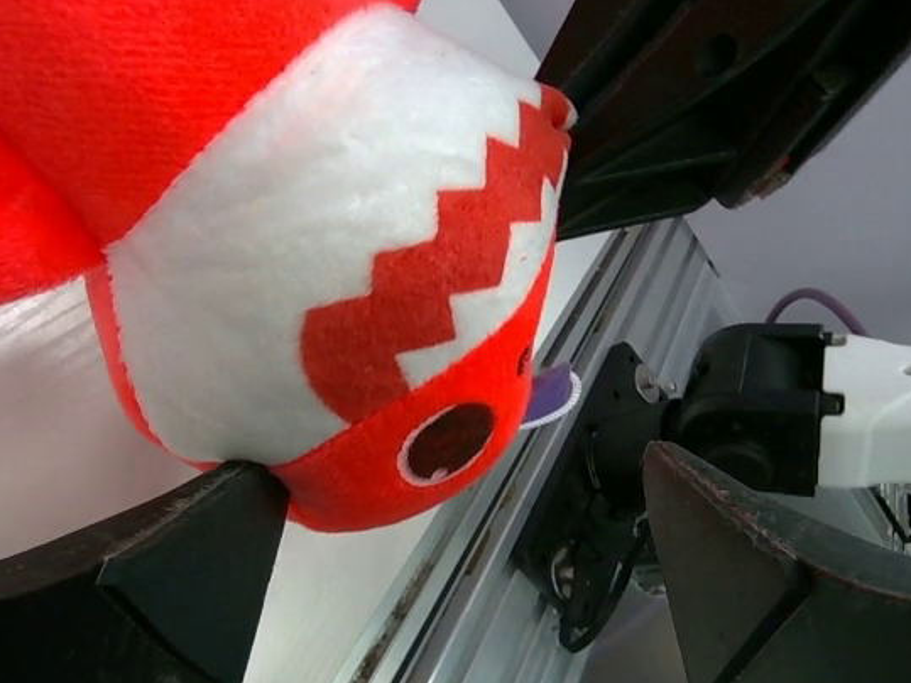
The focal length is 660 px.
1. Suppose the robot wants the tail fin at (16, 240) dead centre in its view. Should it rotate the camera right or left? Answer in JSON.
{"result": "left"}
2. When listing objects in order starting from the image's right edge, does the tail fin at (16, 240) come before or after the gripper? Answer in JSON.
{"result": "after"}
